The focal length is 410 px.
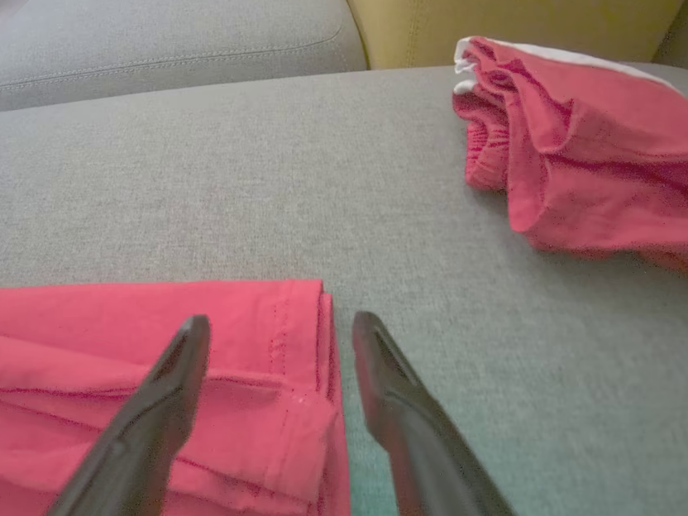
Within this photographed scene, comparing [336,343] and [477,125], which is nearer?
[336,343]

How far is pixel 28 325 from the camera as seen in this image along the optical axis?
157 mm

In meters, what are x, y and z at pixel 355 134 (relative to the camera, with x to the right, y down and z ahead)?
(0.007, -0.080, 0.277)

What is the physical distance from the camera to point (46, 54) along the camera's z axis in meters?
0.48

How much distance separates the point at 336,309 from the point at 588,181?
11.2 centimetres

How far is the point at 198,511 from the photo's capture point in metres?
0.12

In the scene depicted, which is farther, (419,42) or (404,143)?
(419,42)

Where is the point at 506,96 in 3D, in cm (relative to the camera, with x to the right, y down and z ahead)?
(7.3, -7.4, 20.6)

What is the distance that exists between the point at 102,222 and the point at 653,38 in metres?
0.59

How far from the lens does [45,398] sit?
137 millimetres

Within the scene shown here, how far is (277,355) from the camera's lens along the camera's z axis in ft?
0.50

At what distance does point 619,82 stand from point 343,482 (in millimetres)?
280

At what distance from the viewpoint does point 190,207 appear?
0.22m

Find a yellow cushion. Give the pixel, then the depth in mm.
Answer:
[515,4], 451 mm

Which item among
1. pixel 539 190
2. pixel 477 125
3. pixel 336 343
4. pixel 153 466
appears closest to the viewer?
pixel 153 466

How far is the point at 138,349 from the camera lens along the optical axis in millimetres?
155

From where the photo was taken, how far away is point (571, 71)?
0.27 meters
